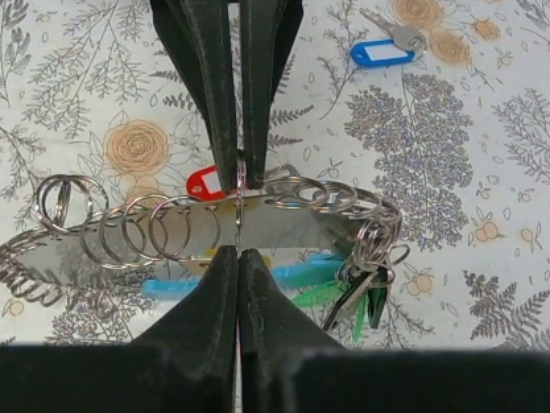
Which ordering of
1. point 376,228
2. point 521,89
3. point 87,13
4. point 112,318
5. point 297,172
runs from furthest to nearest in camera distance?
1. point 521,89
2. point 87,13
3. point 297,172
4. point 112,318
5. point 376,228

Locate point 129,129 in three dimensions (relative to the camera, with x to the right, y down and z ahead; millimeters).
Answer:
(-91, -48, 319)

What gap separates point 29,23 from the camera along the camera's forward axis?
0.337 metres

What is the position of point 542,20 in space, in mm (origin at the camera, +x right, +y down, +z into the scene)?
(207, -144, 408)

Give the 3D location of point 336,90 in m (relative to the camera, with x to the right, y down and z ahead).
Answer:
(0.042, -0.079, 0.354)

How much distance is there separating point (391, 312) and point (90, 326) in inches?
6.61

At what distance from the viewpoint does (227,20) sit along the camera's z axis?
0.132 m

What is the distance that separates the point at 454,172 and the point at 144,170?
0.199 metres

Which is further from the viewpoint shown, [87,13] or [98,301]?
[87,13]

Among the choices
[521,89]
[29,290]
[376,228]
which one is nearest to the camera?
[376,228]

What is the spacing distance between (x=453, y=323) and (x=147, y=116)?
223mm

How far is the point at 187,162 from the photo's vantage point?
317mm

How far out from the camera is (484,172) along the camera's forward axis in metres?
0.347

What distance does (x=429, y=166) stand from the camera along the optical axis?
342 mm

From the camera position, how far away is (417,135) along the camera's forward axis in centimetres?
35.0

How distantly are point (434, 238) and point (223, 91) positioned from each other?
0.730 ft

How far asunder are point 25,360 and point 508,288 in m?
0.327

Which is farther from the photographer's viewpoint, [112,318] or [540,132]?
[540,132]

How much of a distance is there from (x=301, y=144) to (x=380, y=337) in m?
0.127

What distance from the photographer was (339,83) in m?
0.356

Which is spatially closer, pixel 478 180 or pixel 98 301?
pixel 98 301

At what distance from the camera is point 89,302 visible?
0.277 meters

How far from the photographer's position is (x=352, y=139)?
0.341 m
